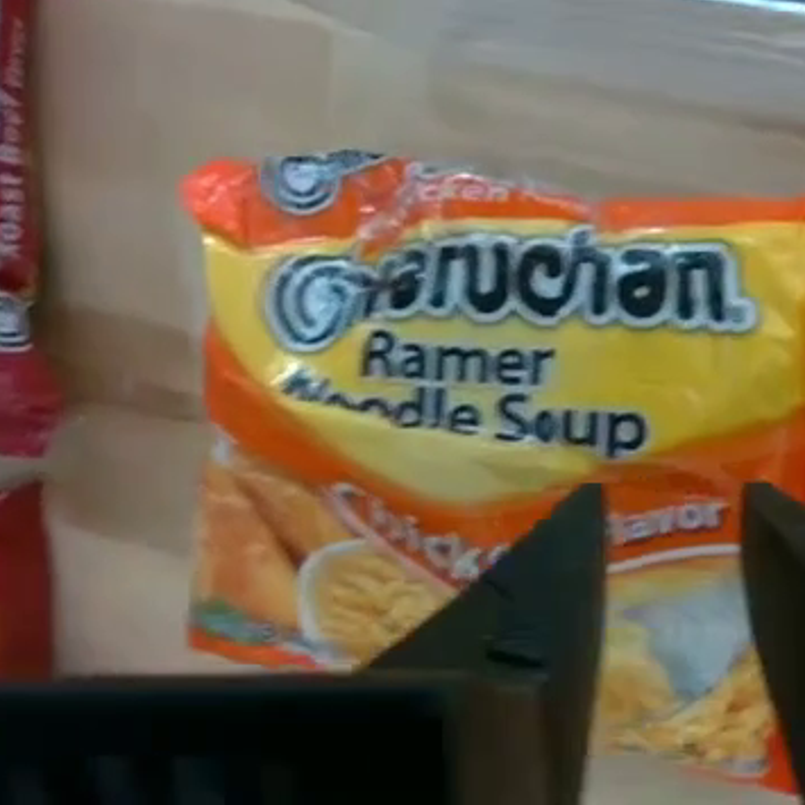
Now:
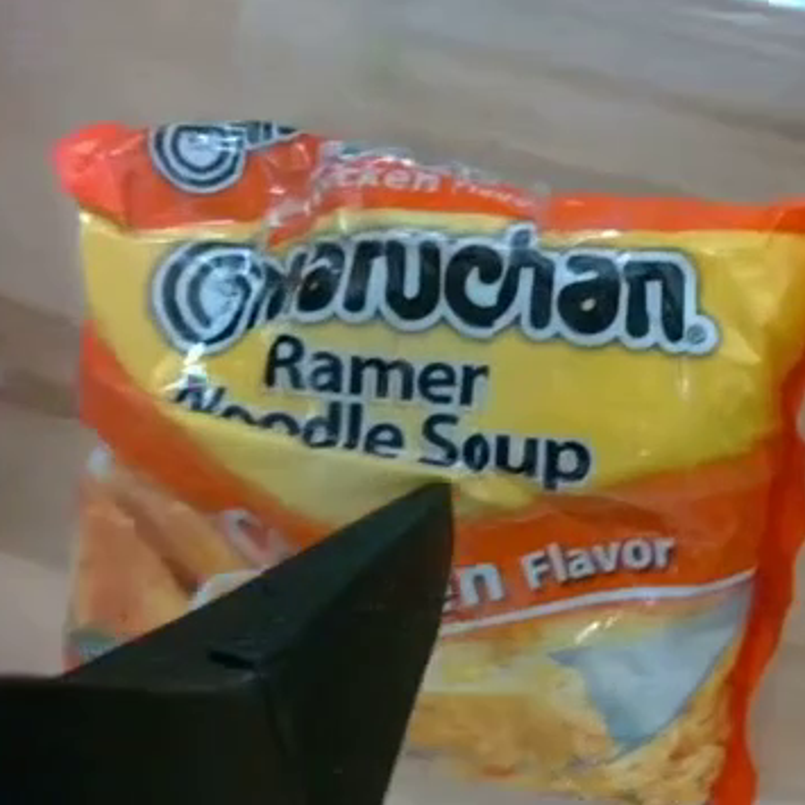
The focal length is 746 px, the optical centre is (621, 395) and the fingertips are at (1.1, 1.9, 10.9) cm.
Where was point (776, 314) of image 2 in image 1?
out of view
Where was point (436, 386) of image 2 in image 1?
[509, 369]
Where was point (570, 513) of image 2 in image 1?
[629, 480]
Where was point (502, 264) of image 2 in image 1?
[564, 260]
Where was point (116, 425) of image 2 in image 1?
[236, 417]
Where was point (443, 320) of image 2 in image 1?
[513, 312]
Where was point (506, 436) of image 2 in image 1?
[571, 411]
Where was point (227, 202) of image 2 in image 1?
[326, 221]
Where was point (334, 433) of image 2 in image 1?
[421, 414]
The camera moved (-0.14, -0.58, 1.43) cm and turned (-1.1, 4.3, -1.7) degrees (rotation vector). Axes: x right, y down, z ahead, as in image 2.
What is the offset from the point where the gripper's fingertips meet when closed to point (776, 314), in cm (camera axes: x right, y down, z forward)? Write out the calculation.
Same point in image 1: out of view, so can't triangulate
Depth ≈ 10.4 cm
Right of the camera = (x − centre x) × depth / focal length = (776 − 621) × 10.4 / 746 = 2.2 cm
Down from the camera = (y − centre y) × depth / focal length = (314 − 395) × 10.4 / 746 = -1.1 cm
Offset = (right, down, depth) − fingertips = (2.2, -1.1, 10.4) − (1.1, 1.9, 10.9) = (1.1, -3.0, -0.5) cm
Is that point where the fingertips would close? no
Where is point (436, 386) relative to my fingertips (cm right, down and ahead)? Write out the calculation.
Same point in image 1: (509, 369)
Lens distortion: small
Without the rotation = (509, 369) rotated by (1.1, -4.3, 1.7) degrees = (452, 350)
Parallax in y = 350 − 386 = -36 px
Pixels from centre = 350 − 395 = -45 px
Depth = (focal length × move down − pixels from centre × move ahead) / parallax = (746 × (-0.58) − (-45) × 1.43) / (-36) = (-432.68 − (-64.35)) / (-36) = -368.33 / (-36) = 10.2 cm
Right of the camera = (x − centre x) × depth / focal length = (436 − 621) × 10.2 / 746 = -2.5 cm
Down from the camera = (y − centre y) × depth / focal length = (386 − 395) × 10.2 / 746 = -0.1 cm
Offset = (right, down, depth) − fingertips = (-2.5, -0.1, 10.2) − (1.1, 1.9, 10.9) = (-3.6, -2.0, -0.7) cm
Is that point where the fingertips would close? no
